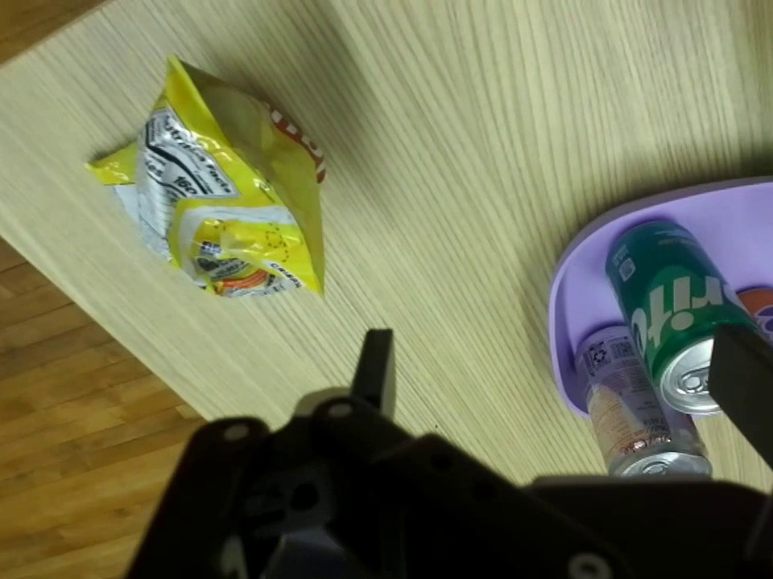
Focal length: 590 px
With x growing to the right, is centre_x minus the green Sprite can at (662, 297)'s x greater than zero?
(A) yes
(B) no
(B)
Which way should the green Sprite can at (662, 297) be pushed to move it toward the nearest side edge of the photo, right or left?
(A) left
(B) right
(B)
